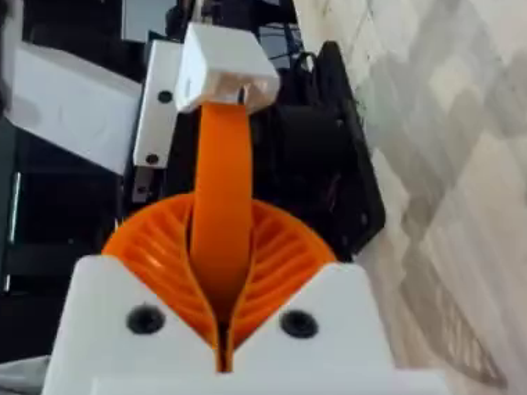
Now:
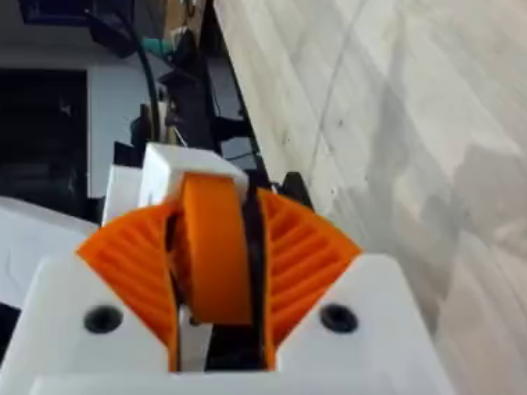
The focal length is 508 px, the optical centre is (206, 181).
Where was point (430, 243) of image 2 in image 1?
[461, 95]
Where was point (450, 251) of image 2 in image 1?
[479, 100]
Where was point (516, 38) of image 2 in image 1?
out of view
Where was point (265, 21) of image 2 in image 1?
out of view
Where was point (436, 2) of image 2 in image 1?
out of view
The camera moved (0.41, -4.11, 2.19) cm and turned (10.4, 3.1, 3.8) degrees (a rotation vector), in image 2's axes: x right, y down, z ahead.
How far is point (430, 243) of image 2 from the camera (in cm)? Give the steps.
Same point in image 1: (461, 95)
Lens distortion: small
Without the rotation = (461, 95) rotated by (-10.4, -3.1, -3.8) degrees = (421, 174)
Shift in y = 174 - 243 = -69 px
Pixels from centre = 174 - 181 = -7 px
Depth = (focal length * move down - pixels from centre * move ahead) / shift = (508 * (-4.11) - (-7) * 2.19) / (-69) = (-2087.88 - (-15.33)) / (-69) = -2072.55 / (-69) = 30.0 cm
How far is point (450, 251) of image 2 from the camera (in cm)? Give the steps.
Same point in image 1: (479, 100)
Lens distortion: small
Without the rotation = (479, 100) rotated by (-10.4, -3.1, -3.8) degrees = (438, 178)
Shift in y = 178 - 251 = -73 px
Pixels from centre = 178 - 181 = -3 px
Depth = (focal length * move down - pixels from centre * move ahead) / shift = (508 * (-4.11) - (-3) * 2.19) / (-73) = (-2087.88 - (-6.57)) / (-73) = -2081.31 / (-73) = 28.5 cm
